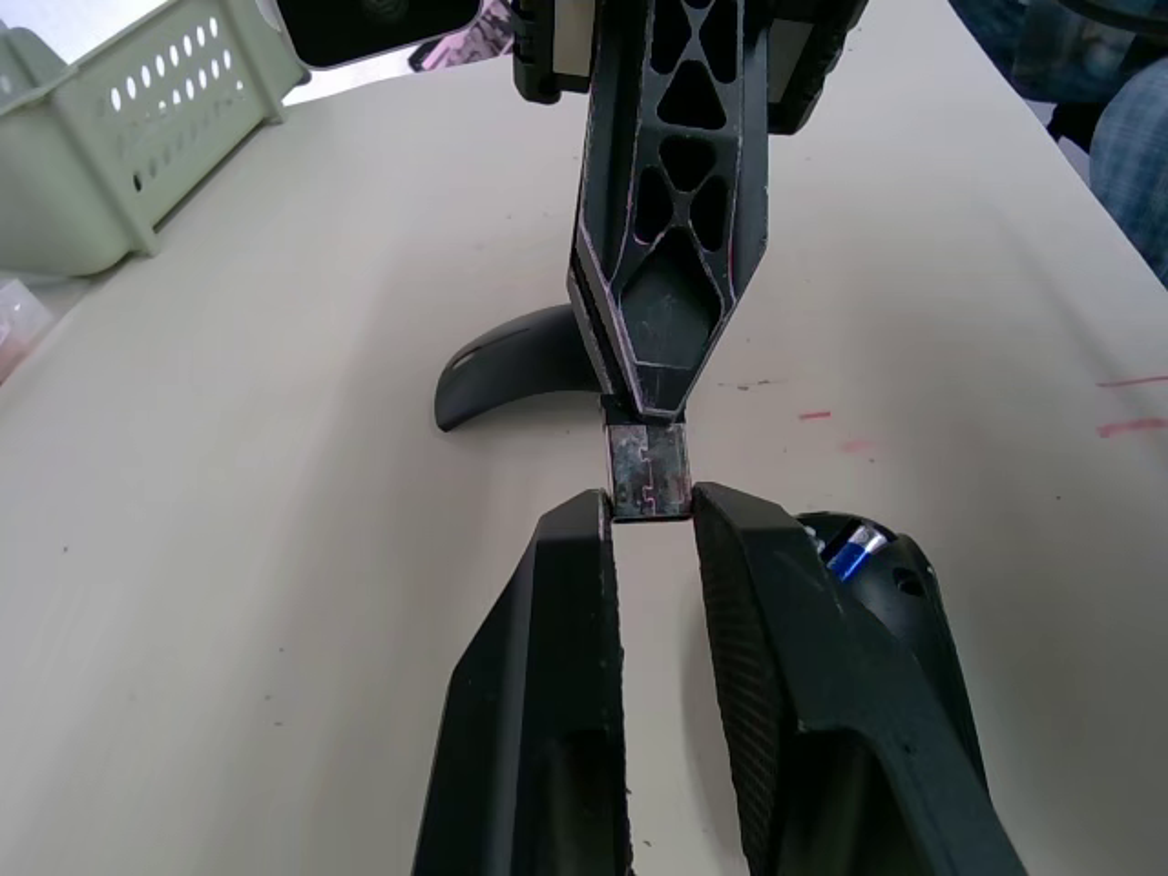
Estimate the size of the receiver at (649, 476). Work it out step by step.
Actual span: about 1.4 cm
Edges: (647, 426), (651, 521)
Span in pixels = sqrt((651 - 647)^2 + (521 - 426)^2) = 95 px
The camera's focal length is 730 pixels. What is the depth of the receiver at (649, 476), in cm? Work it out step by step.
Distance from the camera = focal length * actual span / span in pixels = 730 * 1.4 / 95 = 10.8 cm
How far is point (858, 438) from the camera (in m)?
0.25
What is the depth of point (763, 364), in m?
0.29
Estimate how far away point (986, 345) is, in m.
0.26
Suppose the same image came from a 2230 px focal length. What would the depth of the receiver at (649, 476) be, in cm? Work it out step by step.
Distance from the camera = focal length * actual span / span in pixels = 2230 * 1.4 / 95 = 32.9 cm
